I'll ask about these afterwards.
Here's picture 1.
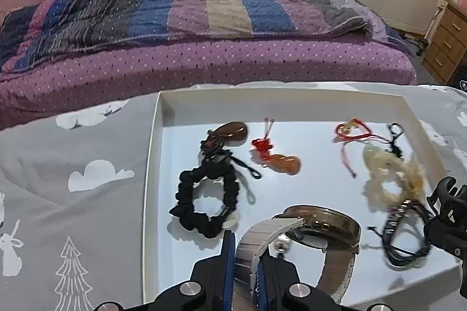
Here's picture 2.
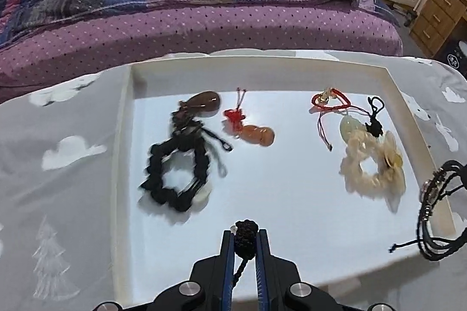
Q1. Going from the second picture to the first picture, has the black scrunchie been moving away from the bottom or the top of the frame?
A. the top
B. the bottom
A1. A. the top

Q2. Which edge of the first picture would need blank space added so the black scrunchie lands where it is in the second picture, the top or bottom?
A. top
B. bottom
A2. B. bottom

